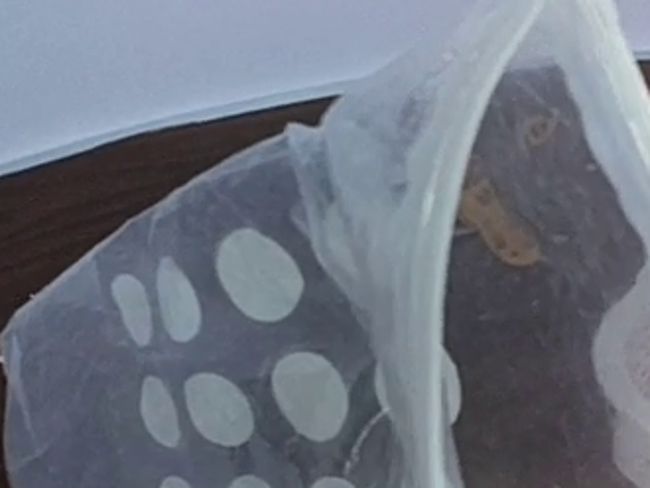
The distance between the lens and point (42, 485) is 12.6 inches.
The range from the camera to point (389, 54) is 21.5 inches.
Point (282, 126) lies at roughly 20.0 inches from the camera.
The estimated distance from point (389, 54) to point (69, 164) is 10.7 inches.
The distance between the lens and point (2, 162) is 19.8 inches.
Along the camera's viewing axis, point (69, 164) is 19.4 inches out.
